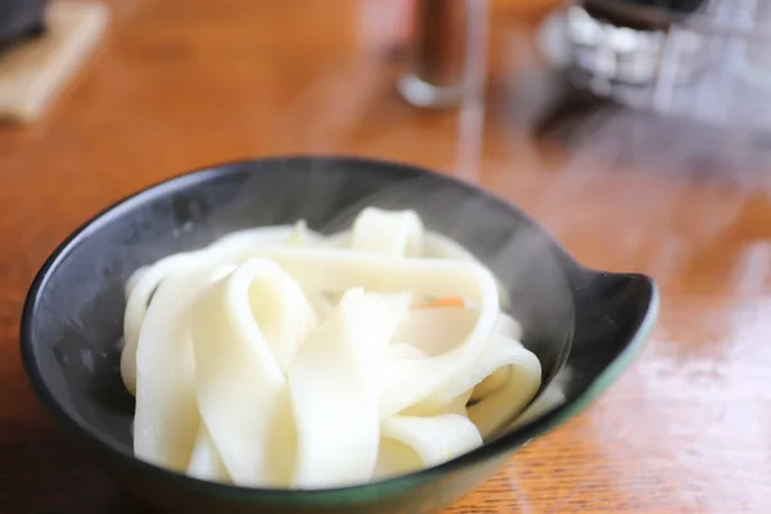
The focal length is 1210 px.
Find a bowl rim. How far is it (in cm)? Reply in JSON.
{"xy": [312, 494], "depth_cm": 25.4}
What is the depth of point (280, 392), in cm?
29.5
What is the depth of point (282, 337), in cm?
31.6
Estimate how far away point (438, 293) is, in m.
0.344
